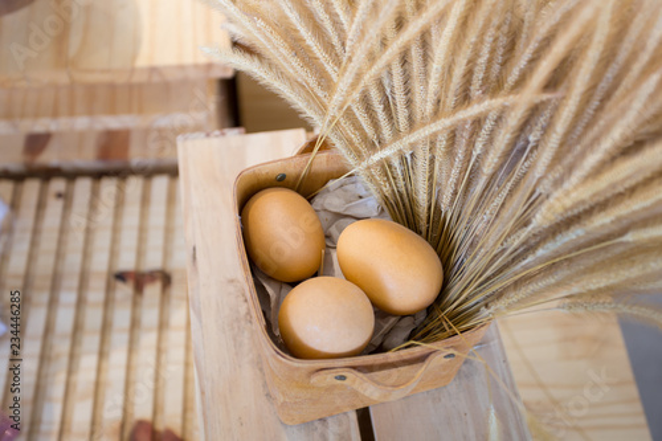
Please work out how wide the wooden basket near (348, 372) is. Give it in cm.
13.8 centimeters.
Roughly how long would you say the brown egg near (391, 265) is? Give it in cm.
6.1 centimeters.
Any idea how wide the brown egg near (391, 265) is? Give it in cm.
4.2 centimeters.
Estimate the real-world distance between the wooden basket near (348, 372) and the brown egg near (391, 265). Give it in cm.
6.4 centimeters.
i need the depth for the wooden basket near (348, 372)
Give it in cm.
33.4 centimeters.
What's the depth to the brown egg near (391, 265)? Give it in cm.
36.8 centimeters.
